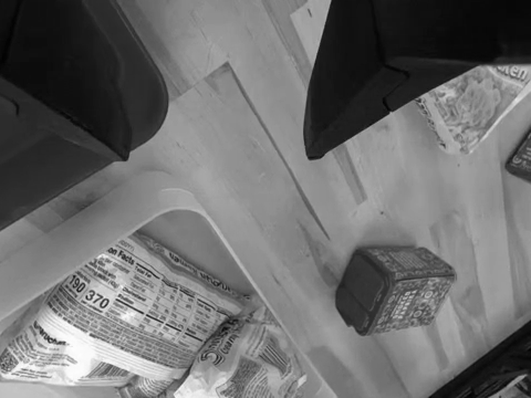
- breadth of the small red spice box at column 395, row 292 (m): 0.098
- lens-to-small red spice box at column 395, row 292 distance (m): 0.286
